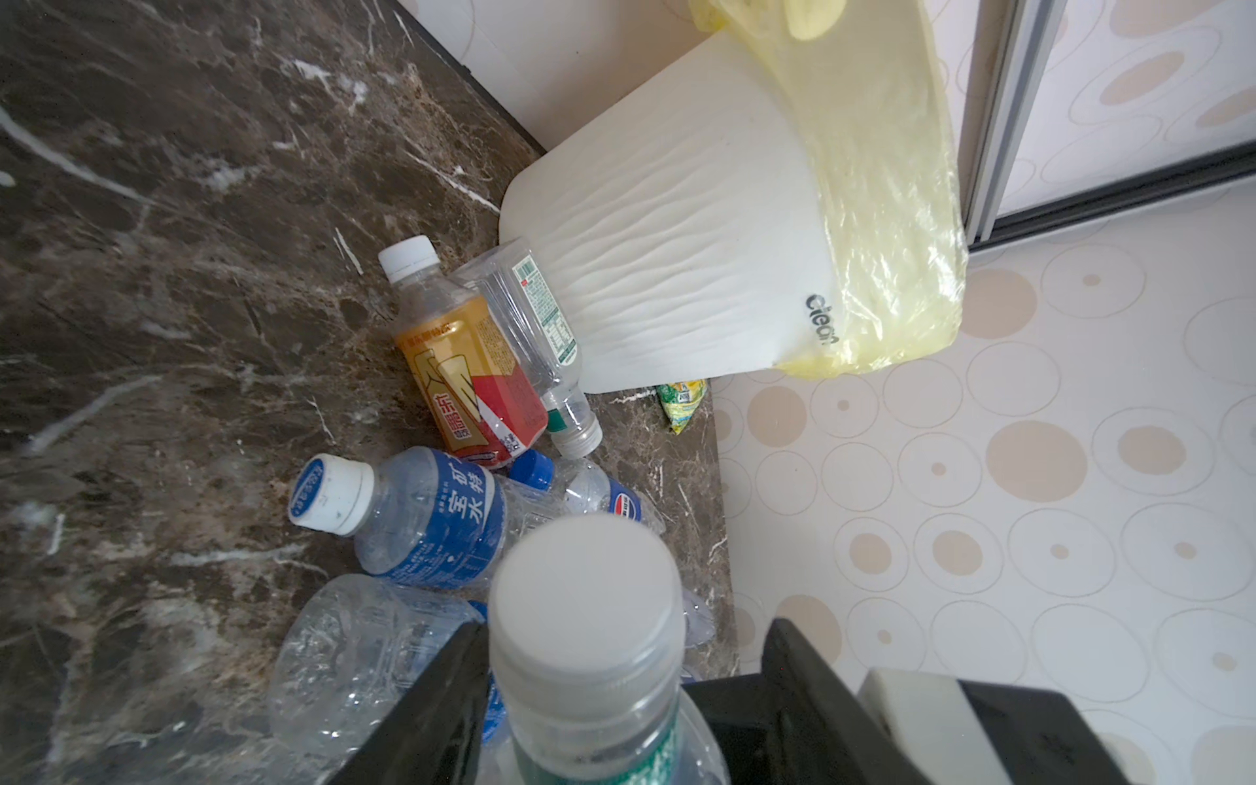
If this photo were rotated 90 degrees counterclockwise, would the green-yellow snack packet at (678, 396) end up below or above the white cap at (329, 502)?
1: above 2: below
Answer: 1
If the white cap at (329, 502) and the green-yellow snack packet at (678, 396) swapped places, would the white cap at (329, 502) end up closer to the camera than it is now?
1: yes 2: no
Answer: 2
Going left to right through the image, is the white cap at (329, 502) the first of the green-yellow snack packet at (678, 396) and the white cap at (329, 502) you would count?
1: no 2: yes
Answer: 2
